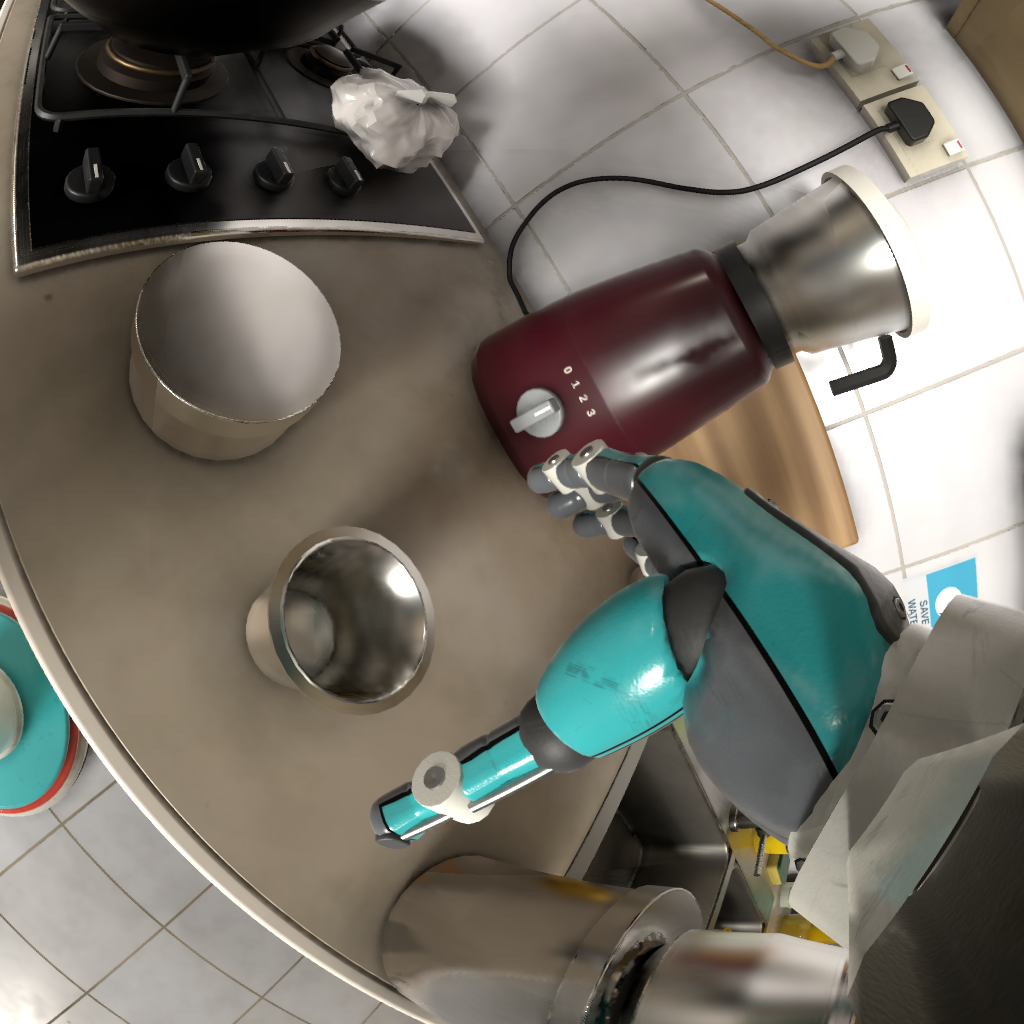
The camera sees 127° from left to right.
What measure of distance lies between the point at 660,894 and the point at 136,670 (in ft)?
0.83

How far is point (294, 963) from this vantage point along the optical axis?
622mm

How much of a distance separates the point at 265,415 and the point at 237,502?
5.8 centimetres

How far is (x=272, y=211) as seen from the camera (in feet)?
0.85

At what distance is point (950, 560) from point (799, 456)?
25.5cm

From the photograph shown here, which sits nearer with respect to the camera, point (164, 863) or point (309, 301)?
point (309, 301)

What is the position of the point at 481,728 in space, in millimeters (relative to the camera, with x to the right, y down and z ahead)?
(-20, 144, 283)

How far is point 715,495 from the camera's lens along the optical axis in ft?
0.22

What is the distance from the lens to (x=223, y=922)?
0.57 m

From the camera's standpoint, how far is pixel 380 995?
152mm

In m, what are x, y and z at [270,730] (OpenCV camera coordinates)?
(-0.118, 0.106, 0.187)

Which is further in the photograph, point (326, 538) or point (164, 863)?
point (164, 863)

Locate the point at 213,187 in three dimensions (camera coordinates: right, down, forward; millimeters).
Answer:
(-212, -231, 222)

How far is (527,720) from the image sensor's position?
0.223 ft

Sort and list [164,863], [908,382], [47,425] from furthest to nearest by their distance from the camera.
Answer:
[164,863] > [908,382] > [47,425]

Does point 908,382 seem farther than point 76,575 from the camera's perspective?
Yes

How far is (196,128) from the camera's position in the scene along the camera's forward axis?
21.3cm

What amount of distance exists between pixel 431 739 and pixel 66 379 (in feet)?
0.94

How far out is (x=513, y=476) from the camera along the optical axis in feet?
1.29

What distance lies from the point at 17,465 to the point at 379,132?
386mm

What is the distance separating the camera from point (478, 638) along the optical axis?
308 mm

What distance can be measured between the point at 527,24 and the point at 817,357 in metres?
0.54

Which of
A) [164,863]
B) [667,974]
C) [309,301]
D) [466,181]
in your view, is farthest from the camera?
[164,863]
